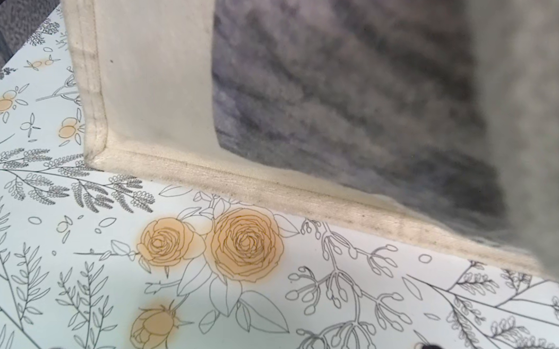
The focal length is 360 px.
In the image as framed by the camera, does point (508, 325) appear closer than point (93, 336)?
No

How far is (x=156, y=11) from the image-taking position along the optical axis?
0.412 ft

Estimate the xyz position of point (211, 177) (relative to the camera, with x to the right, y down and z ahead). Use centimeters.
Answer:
(-3.8, 0.1, 19.6)

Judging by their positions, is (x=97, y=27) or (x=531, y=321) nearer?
(x=97, y=27)

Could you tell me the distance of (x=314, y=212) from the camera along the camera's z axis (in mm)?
194

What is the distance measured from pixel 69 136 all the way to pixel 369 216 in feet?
0.614

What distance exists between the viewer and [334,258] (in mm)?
184

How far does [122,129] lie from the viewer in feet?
0.609

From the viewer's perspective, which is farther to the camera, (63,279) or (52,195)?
(52,195)

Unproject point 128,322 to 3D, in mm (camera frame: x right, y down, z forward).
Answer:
(-69, 63, 157)

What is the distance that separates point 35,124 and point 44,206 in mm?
66

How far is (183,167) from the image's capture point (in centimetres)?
19.6

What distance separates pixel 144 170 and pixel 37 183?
64mm

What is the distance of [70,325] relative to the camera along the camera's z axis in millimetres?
154

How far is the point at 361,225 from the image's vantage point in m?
0.193

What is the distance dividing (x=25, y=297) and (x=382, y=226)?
178 millimetres

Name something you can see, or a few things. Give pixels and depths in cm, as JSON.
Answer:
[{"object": "beige canvas tote", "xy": [153, 10], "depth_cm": 12.6}]

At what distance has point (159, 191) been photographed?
0.197m
